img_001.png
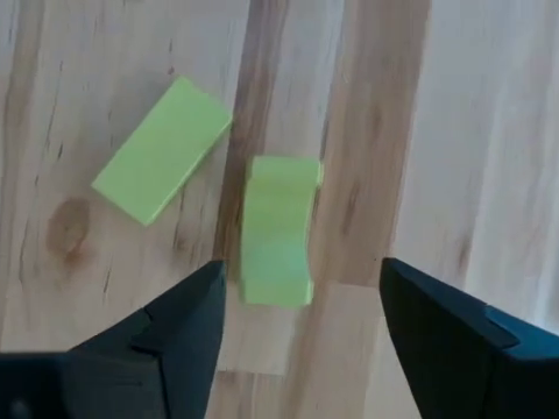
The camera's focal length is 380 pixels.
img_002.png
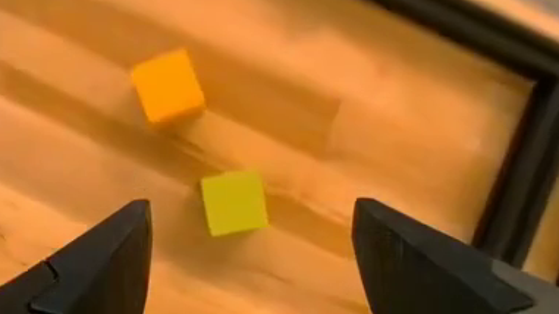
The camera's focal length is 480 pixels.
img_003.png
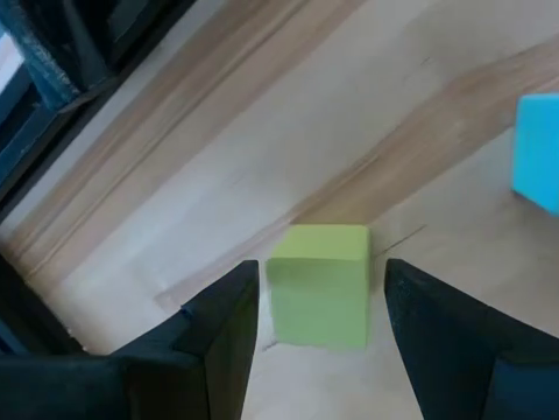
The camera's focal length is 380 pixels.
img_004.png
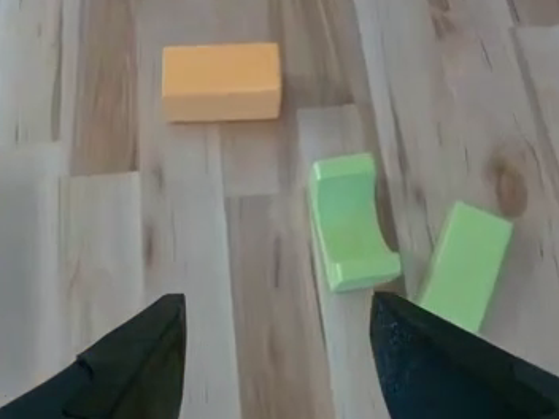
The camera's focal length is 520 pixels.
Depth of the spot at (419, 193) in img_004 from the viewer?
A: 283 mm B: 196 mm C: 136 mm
A
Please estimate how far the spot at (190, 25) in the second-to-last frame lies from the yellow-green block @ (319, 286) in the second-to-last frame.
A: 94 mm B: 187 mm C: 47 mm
A
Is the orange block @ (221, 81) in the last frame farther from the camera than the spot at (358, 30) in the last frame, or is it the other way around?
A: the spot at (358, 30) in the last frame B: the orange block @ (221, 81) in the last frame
A
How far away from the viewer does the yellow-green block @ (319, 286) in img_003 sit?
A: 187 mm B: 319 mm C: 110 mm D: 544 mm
C
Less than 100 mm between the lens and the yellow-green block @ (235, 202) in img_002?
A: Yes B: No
B
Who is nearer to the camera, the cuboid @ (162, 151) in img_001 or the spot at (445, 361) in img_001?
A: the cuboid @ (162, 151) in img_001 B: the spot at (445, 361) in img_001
B
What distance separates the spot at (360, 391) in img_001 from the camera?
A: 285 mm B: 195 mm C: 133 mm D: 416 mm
B
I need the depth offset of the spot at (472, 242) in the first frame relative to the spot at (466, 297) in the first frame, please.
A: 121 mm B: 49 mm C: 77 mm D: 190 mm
A
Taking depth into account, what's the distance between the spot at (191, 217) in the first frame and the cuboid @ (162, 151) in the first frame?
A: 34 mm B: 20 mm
A
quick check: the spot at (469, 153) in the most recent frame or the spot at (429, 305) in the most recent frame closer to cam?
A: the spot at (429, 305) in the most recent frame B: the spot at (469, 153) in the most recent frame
A
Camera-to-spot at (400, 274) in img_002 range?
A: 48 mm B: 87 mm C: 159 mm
B
